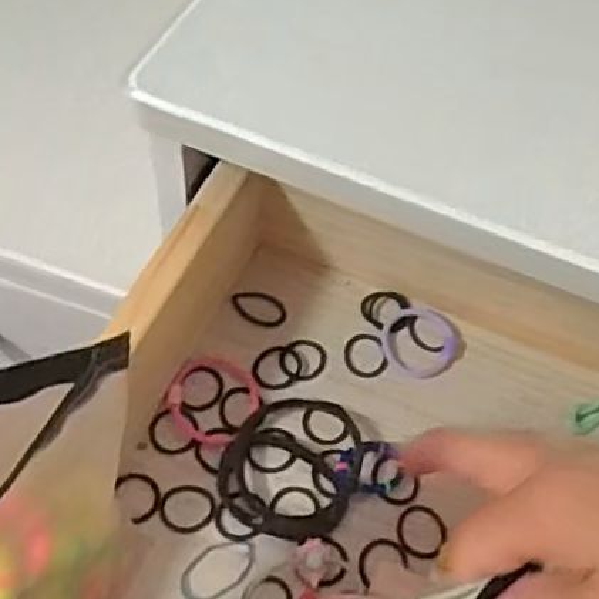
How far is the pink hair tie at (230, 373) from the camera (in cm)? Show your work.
Edge pixels: (243, 368), (183, 435)
True size ~ 3.8 cm
Size in pixels = sqrt((243 - 183)**2 + (435 - 368)**2) = 90 px
Focal length ~ 870 px
Distance = focal length * true size / size in pixels = 870 * 3.8 / 90 = 36.7 cm
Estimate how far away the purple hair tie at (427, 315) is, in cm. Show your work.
Edge pixels: (380, 343), (463, 343)
True size ~ 3.8 cm
Size in pixels = 463 - 380 = 83 px
Distance = focal length * true size / size in pixels = 870 * 3.8 / 83 = 39.8 cm
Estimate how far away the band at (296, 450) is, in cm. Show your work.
Edge pixels: (216, 471), (359, 470)
True size ~ 5.8 cm
Size in pixels = sqrt((359 - 216)**2 + (471 - 470)**2) = 143 px
Distance = focal length * true size / size in pixels = 870 * 5.8 / 143 = 35.3 cm
